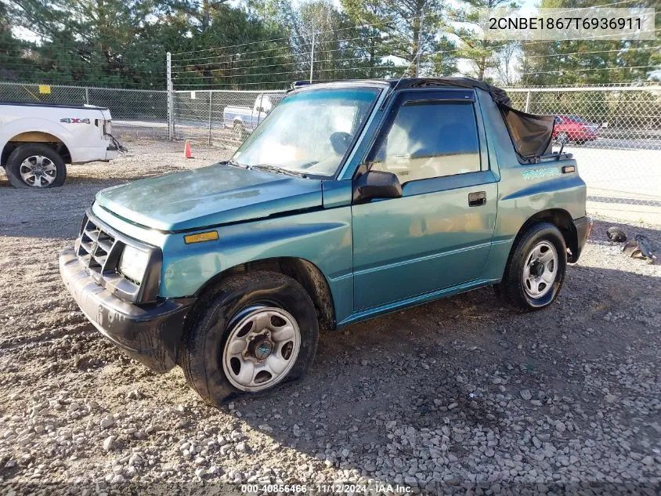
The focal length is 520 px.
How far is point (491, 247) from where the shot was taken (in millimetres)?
4143

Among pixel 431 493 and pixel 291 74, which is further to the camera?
pixel 291 74

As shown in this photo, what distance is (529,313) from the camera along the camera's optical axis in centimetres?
472

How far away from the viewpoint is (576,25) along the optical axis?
2915 cm

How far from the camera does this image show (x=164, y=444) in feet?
9.27

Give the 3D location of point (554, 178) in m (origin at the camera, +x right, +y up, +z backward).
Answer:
(1.96, 0.61, -4.54)

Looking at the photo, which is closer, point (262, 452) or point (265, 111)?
point (262, 452)

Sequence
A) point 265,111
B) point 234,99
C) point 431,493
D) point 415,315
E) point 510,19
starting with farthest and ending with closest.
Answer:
1. point 510,19
2. point 234,99
3. point 265,111
4. point 415,315
5. point 431,493

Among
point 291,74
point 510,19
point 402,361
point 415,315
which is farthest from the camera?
point 291,74

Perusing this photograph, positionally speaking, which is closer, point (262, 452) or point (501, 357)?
point (262, 452)

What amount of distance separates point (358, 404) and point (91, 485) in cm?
154

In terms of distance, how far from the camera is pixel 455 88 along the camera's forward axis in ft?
13.1

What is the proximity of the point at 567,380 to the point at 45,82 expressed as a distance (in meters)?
35.8

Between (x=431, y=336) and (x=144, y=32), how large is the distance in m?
39.9

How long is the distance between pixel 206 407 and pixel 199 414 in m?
0.08

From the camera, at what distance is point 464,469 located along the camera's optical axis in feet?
8.85

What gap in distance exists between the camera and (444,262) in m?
3.88

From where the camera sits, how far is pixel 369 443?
289 cm

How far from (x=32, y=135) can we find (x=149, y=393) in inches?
303

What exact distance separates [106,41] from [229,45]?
8664 mm

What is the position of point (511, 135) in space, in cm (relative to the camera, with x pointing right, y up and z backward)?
(150, 93, -428)

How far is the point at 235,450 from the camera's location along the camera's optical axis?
2.80m

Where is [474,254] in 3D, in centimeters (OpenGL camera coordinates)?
(112, -5, -405)
